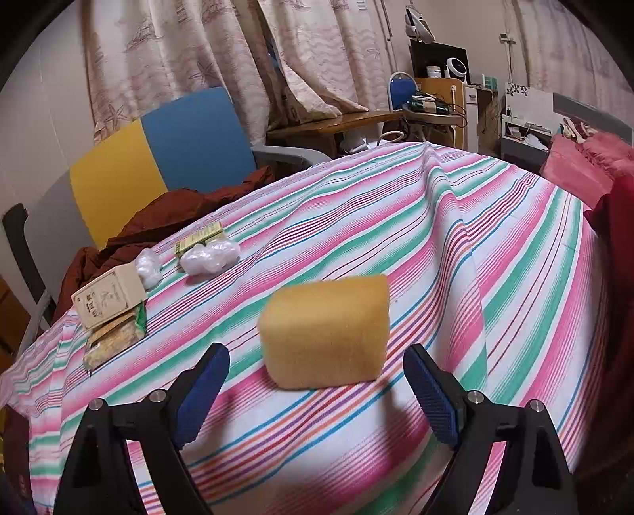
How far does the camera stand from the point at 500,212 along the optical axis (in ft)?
0.79

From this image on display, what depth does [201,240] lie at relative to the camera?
0.921 feet

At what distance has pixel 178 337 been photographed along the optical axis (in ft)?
0.67

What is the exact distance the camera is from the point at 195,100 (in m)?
0.71

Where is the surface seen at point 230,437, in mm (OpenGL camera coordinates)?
(-55, -104, -126)

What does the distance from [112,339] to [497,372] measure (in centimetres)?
34.6

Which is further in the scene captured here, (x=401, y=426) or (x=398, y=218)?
(x=398, y=218)

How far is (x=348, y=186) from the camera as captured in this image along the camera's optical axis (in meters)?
0.36

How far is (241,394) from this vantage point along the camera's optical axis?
0.15m

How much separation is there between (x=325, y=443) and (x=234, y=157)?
1001 mm

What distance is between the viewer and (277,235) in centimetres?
28.8

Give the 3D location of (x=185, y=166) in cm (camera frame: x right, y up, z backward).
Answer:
(-49.7, 42.6, -77.1)

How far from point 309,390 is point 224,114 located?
1.04 m

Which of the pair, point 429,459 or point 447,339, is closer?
point 429,459

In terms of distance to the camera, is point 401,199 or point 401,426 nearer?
point 401,426

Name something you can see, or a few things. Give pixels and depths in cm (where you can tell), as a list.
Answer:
- yellow sponge [326,330]: 12.0 cm
- red bed [586,158]
- striped tablecloth [455,253]: 17.0 cm

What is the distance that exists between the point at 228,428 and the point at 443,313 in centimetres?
16.7

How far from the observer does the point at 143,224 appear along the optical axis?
46.1 centimetres
